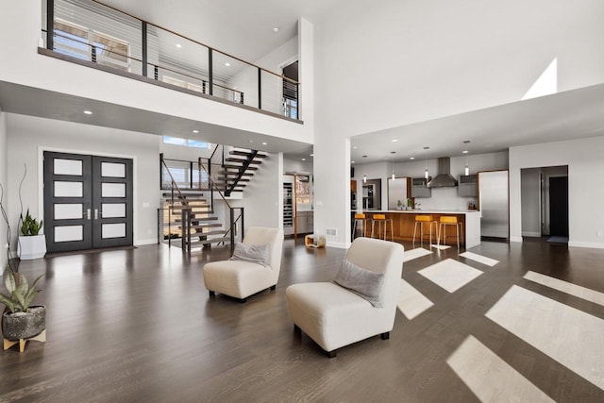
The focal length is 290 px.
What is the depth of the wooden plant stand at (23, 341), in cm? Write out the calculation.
Edges: (3, 347), (46, 337)
True span ≈ 37.7 cm
Apparent span = √((46 − 3)² + (347 − 337)²) = 44 px
Depth = focal length × true span ÷ apparent span = 290 × 37.7 ÷ 44 = 248.5 cm
